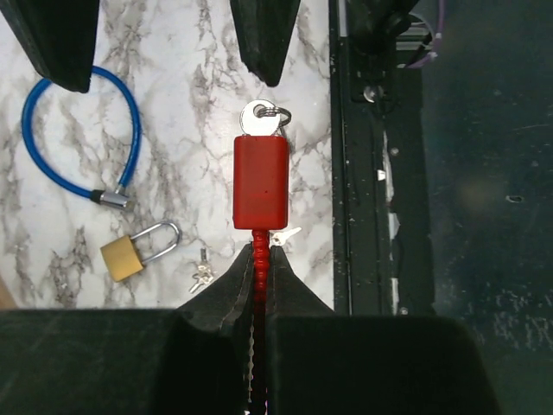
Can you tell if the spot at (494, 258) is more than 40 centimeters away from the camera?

Yep.

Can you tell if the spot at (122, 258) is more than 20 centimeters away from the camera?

Yep.

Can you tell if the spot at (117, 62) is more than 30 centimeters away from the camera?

Yep.

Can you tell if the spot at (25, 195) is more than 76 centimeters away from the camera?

Nope.

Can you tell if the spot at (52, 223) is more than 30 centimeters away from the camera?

Yep.

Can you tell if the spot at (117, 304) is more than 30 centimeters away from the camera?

Yep.

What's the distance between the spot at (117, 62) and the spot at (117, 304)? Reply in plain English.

Somewhere around 37.9 centimeters.

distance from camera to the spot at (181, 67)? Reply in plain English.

53.7 centimeters or so.

